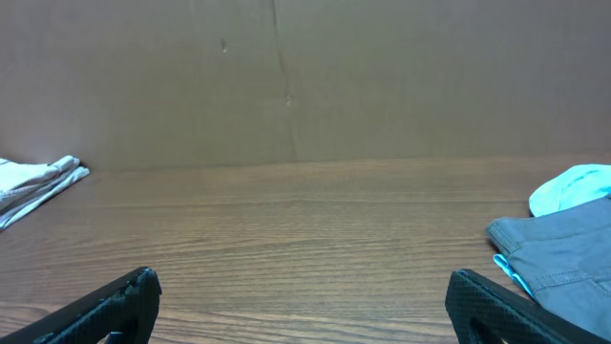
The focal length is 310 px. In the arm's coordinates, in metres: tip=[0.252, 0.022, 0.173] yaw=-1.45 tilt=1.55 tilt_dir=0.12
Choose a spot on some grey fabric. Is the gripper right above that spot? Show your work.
Grey fabric: pixel (555, 245)
Where the gripper would land: below the image
Gap right in the image ≈ 0.250 m
Gap up in the image ≈ 0.186 m
Image right, in the arm's axes = (cos(yaw), sin(yaw)) = (cos(-1.45), sin(-1.45)) = (0.121, -0.993)
Image up, in the arm's axes = (-sin(yaw), cos(yaw)) = (0.993, 0.121)
Move = gap right × image right + gap up × image up = 0.250 × (0.121, -0.993) + 0.186 × (0.993, 0.121) = (0.215, -0.226) m
Goal = tip + move = (0.252, 0.022) + (0.215, -0.226) = (0.467, -0.204) m
Distance to move = √(0.215² + (-0.226)²) = 0.312 m
Lined up (within 0.02 m)? 0.312 ≥ 0.02, so no
